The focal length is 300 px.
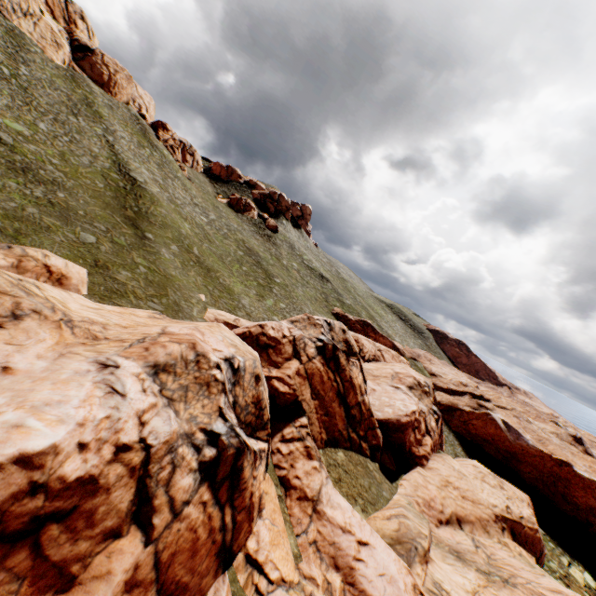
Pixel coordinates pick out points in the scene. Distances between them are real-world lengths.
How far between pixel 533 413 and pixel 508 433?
1256 inches

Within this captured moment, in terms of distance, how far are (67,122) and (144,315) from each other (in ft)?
99.0

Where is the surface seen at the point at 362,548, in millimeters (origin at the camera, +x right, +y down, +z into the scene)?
(3594, 13884, 16547)

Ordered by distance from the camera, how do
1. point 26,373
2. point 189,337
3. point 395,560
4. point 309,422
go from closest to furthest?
point 26,373 → point 189,337 → point 395,560 → point 309,422

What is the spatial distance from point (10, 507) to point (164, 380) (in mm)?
5753

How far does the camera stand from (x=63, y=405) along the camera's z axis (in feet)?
28.4

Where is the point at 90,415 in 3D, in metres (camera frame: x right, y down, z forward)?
(-6.03, 3.43, 8.67)

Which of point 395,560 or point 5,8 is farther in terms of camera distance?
point 5,8

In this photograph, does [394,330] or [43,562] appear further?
[394,330]

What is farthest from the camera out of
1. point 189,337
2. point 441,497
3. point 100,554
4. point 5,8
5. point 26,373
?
point 5,8

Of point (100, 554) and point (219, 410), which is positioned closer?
point (100, 554)

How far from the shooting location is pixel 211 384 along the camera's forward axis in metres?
13.2

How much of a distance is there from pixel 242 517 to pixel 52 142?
37547 mm

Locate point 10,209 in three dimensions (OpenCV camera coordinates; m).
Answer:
(-20.19, -6.18, 20.94)

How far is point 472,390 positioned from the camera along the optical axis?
5606cm

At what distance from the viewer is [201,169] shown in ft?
228

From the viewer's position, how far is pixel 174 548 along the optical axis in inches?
385

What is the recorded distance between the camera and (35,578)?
7273 mm

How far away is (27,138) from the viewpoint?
1082 inches

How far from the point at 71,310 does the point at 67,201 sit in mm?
15664

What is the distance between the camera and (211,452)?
37.9ft

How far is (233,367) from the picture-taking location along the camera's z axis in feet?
49.2

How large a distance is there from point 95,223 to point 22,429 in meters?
23.6
